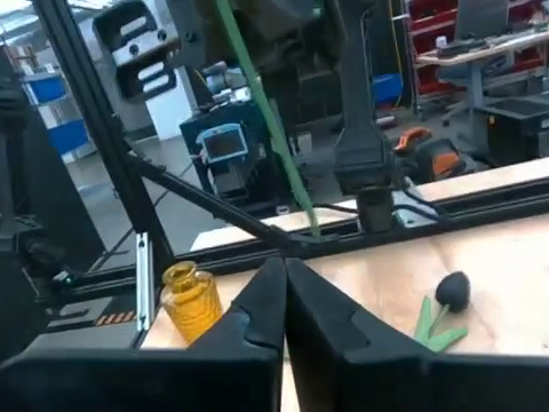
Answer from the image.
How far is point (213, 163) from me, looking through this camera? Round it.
~2.8 m.
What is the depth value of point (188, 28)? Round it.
~0.2 m.
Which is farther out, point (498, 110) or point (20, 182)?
Point (498, 110).
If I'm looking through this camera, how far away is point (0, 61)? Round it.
~2.4 m.
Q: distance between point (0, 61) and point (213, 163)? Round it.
~1.6 m.
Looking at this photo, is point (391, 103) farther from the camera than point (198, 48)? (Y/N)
Y.
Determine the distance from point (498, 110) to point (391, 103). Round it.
~2.2 m.
